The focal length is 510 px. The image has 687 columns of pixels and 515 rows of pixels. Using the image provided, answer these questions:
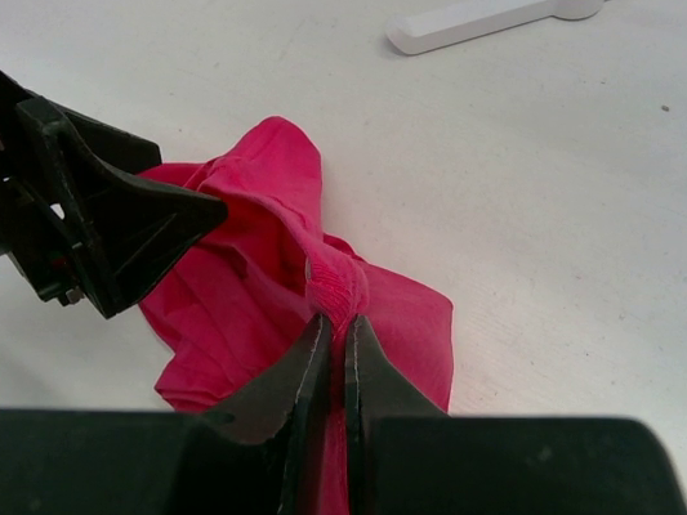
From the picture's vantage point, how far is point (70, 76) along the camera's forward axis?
0.515m

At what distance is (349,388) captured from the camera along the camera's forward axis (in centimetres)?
9.3

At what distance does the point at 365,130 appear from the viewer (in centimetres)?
44.4

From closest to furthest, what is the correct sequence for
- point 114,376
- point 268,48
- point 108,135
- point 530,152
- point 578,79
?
point 108,135, point 114,376, point 530,152, point 578,79, point 268,48

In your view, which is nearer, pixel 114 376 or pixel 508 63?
pixel 114 376

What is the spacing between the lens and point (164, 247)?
10.16 inches

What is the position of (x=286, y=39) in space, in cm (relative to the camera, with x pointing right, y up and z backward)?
(-5.6, 21.5, -50.4)

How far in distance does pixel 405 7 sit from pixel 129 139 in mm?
332

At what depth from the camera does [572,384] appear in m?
0.331

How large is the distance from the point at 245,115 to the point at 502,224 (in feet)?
0.818

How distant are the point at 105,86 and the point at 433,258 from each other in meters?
0.366

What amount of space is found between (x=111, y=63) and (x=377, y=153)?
11.62 inches

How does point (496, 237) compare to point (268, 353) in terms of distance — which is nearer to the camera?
point (268, 353)

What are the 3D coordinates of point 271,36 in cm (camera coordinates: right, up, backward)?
(-7.1, 21.9, -50.8)

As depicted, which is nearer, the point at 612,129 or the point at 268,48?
the point at 612,129

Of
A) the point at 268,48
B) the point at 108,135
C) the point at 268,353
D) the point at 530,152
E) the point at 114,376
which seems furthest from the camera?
the point at 268,48

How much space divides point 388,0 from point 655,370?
41.7 cm

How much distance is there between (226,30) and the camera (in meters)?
0.520

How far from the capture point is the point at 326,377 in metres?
0.097

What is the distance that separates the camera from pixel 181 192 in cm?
25.0

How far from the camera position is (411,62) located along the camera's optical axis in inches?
18.58

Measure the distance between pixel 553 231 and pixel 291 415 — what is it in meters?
0.352

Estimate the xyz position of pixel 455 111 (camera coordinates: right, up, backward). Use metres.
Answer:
(0.098, 0.128, -0.442)
